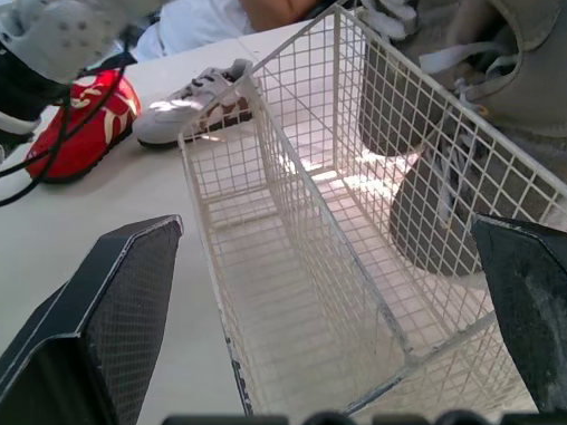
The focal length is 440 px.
Query: How far would I have to move to get from the spot at pixel (544, 345) to the spot at pixel (373, 401) in a straight line, in inches?
Result: About 3.6 inches
Query: how far is it the spot at pixel (269, 370) to the spot at pixel (424, 152)
[inches]
Result: About 7.1 inches
Query: Determine whether the spot at pixel (382, 223) or the spot at pixel (266, 60) is closer to the camera.
Result: The spot at pixel (266, 60)
Query: Estimate the camera's range to the spot at pixel (147, 343). [inches]
Result: About 3.2 inches
Query: What is the distance between the camera and the spot at pixel (424, 152), in inches?
Result: About 10.1 inches
